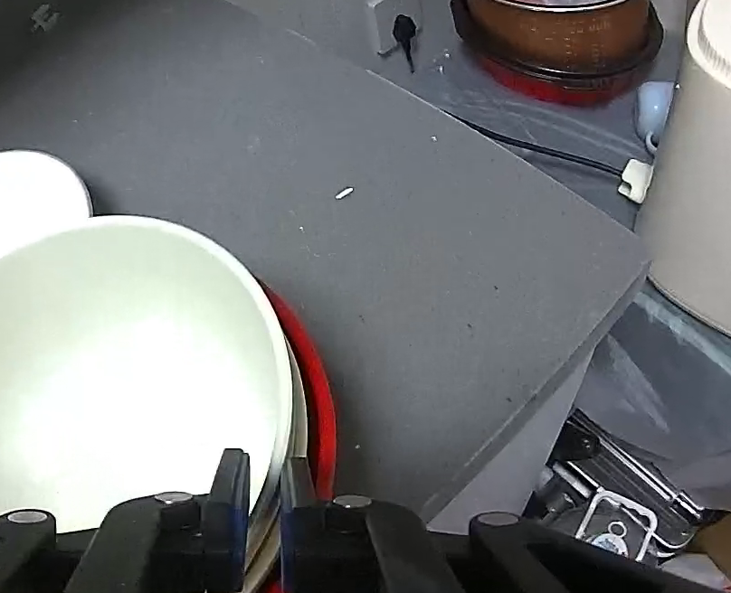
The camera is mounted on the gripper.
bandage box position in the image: no bandage box in view
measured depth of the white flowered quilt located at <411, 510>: no white flowered quilt in view
pale bowl in view: yes
